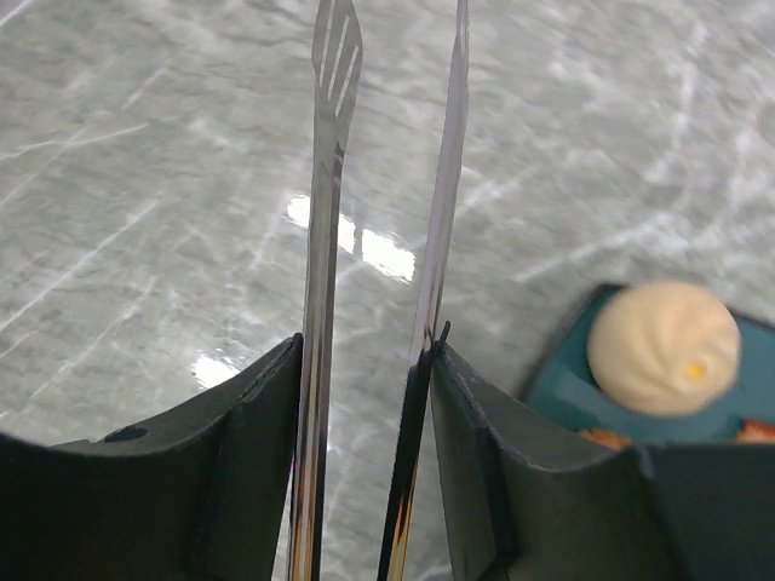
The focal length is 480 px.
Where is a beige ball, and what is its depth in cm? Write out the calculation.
Location: (662, 345)
Opposite edges: (664, 282), (664, 415)
Apparent span = 415 − 282 = 133 px
Physical span ≈ 5.5 cm
Distance = focal length × physical span ÷ apparent span = 480 × 5.5 ÷ 133 = 19.8 cm
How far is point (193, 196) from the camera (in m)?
0.240
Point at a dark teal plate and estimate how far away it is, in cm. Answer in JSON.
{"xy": [563, 393], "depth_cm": 21.3}
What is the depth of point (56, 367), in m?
0.239
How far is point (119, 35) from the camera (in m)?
0.243
